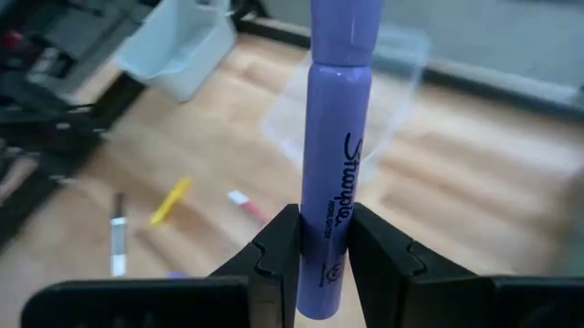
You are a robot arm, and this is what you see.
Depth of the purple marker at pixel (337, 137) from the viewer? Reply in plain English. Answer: The purple marker at pixel (337, 137) has a depth from the camera of 3.0 in.
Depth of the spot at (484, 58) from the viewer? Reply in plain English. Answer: The spot at (484, 58) has a depth from the camera of 15.8 in.
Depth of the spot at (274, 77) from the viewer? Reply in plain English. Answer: The spot at (274, 77) has a depth from the camera of 19.8 in.
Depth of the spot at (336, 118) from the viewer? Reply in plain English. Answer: The spot at (336, 118) has a depth from the camera of 3.0 in.
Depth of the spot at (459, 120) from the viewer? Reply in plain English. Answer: The spot at (459, 120) has a depth from the camera of 14.7 in.
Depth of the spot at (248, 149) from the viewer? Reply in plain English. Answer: The spot at (248, 149) has a depth from the camera of 17.8 in.
